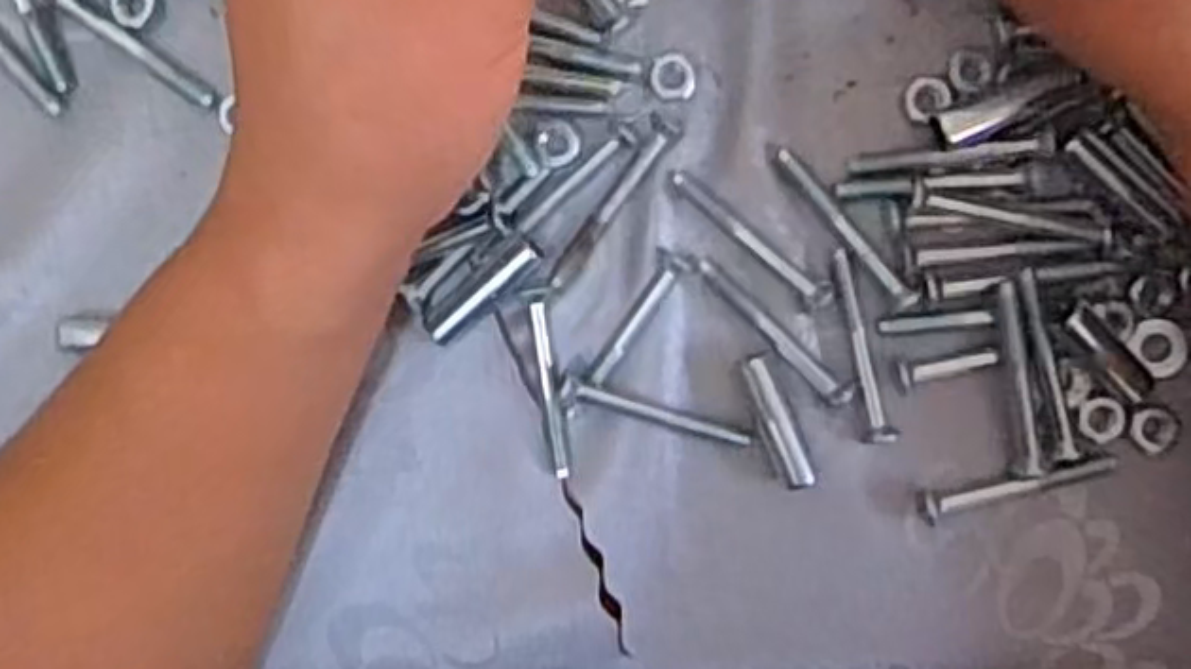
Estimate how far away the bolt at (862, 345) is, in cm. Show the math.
Edges: (844, 248), (883, 443)
Real size ≈ 5.6 cm
Size in the image = sqrt((883 - 844)^2 + (443 - 248)^2) = 199 px
Focal length ≈ 1220 px
Depth = focal length * real size / size in the image = 1220 * 5.6 / 199 = 34.3 cm
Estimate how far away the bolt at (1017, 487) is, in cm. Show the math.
Edges: (917, 507), (1115, 468)
Real size ≈ 5.7 cm
Size in the image = sqrt((1115 - 917)^2 + (507 - 468)^2) = 202 px
Depth = focal length * real size / size in the image = 1220 * 5.7 / 202 = 34.4 cm
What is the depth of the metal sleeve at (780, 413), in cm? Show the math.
Edges: (748, 356), (803, 488)
Real size ≈ 4.1 cm
Size in the image = sqrt((803 - 748)^2 + (488 - 356)^2) = 143 px
Depth = focal length * real size / size in the image = 1220 * 4.1 / 143 = 35.0 cm
